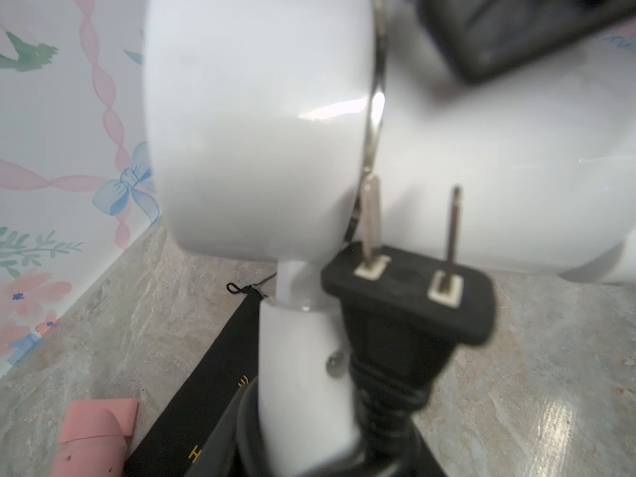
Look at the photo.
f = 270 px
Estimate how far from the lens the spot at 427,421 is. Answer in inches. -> Around 11.1in.
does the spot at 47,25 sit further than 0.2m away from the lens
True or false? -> True
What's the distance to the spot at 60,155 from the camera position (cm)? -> Somewhere near 40.1cm.
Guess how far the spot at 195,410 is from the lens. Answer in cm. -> Its depth is about 32.4cm.
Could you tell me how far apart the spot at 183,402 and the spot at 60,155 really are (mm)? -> 389mm
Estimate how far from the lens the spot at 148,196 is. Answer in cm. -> Somewhere near 52.4cm.
